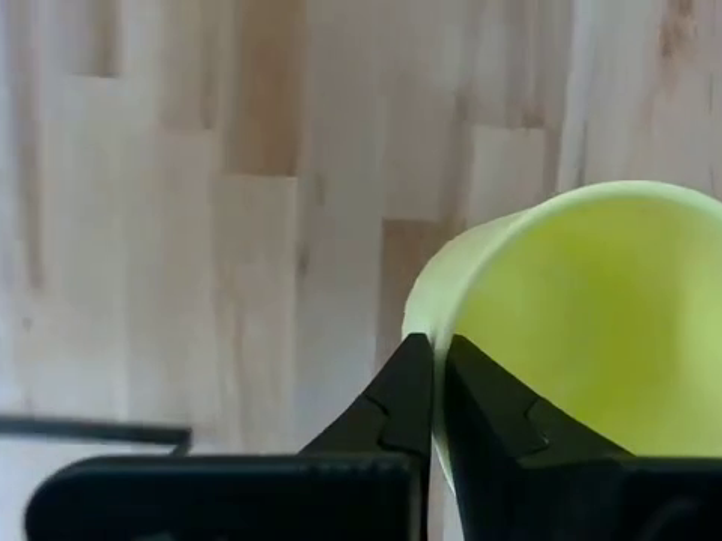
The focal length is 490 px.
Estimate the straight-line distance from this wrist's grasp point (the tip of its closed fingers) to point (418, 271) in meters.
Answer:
0.142

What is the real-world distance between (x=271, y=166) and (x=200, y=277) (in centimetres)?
6.9

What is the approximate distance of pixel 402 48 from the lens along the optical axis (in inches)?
9.33

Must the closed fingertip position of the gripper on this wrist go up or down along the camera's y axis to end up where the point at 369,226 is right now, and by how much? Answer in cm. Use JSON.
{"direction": "up", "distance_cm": 4.2}

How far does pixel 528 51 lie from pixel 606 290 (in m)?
0.132

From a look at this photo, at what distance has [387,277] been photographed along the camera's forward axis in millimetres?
251

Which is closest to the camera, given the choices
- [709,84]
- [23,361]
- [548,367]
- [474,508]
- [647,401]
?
[474,508]

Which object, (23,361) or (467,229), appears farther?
(23,361)

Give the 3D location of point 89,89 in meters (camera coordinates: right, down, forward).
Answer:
(-0.135, -0.090, 0.253)

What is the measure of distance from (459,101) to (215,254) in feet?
0.478

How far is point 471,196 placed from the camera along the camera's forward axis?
0.242 metres

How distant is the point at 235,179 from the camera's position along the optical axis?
252mm

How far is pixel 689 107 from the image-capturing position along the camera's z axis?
22.7cm

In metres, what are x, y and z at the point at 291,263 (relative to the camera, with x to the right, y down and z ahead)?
(-0.035, -0.003, 0.255)

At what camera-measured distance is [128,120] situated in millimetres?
253

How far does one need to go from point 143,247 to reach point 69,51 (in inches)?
4.01

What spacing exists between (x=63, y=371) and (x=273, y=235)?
0.136 m

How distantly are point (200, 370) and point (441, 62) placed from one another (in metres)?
0.201

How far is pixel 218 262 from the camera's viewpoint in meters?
0.258

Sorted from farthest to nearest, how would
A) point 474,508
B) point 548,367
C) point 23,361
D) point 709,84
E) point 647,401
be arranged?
point 23,361
point 709,84
point 548,367
point 647,401
point 474,508

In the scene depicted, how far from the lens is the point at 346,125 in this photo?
0.800 ft

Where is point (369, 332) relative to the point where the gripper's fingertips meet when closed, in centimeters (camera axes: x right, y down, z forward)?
(-1.4, 1.3, 14.7)

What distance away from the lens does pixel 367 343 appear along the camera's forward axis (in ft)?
0.841

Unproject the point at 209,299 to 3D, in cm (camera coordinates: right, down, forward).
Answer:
(-7.8, 1.5, 26.1)

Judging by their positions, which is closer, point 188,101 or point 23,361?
point 188,101

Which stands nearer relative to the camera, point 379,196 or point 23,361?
point 379,196

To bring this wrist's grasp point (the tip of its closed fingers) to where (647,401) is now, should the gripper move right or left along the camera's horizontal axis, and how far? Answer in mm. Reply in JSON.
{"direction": "right", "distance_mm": 76}
